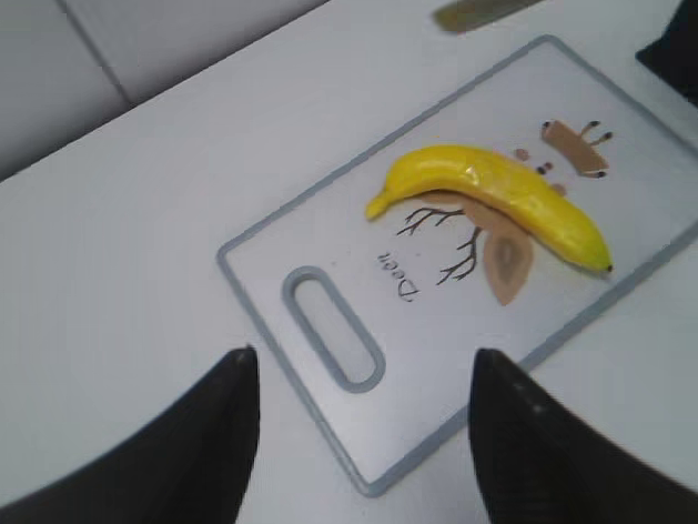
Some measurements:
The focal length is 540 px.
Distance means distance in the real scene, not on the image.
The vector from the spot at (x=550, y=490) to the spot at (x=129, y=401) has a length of 401 mm.
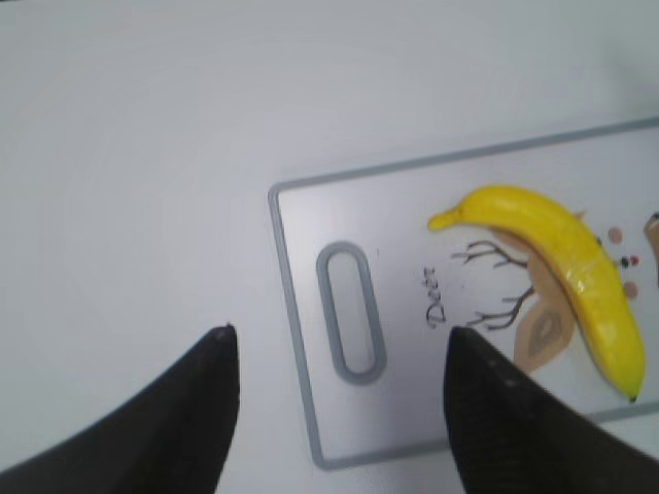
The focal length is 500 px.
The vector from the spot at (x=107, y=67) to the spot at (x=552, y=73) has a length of 358 mm.
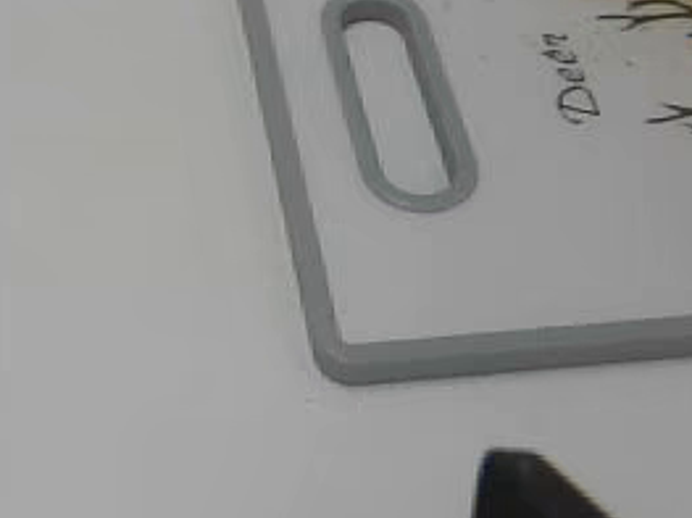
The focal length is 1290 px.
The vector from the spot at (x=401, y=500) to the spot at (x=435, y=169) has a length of 125 mm.
